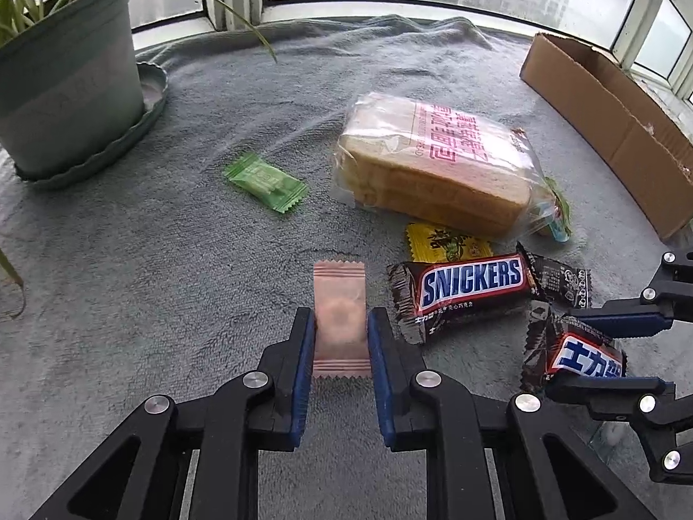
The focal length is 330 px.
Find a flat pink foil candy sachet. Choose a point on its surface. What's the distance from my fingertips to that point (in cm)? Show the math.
Where the fingertips would meet: at (341, 318), depth ≈ 13.1 cm
Flat pink foil candy sachet: at (340, 321), depth ≈ 11.5 cm
Forward = object depth - fingertip depth = 11.5 - 13.1 = -1.6 cm
Right of the fingertips ≈ 0.0 cm
Down from the fingertips ≈ -0.3 cm
Straight-line distance = sqrt(forward^2 + right^2 + down^2) = sqrt((-1.6)^2 + 0.0^2 + (-0.3)^2) = 1.6 cm
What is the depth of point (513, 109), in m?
0.255
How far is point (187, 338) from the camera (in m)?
0.125
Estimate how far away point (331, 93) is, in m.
0.233
